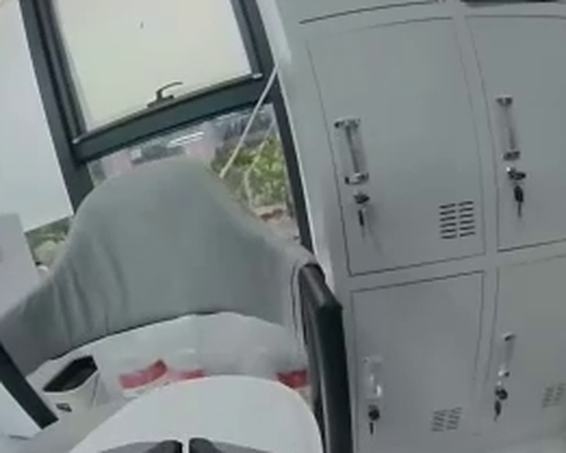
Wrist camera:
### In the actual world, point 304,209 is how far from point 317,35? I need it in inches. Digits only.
33.8

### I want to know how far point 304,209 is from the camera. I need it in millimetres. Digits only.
1390

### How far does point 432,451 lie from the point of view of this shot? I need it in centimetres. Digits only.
72.9

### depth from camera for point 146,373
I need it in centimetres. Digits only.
89.8

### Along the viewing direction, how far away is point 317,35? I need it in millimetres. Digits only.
575

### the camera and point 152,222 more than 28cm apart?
yes

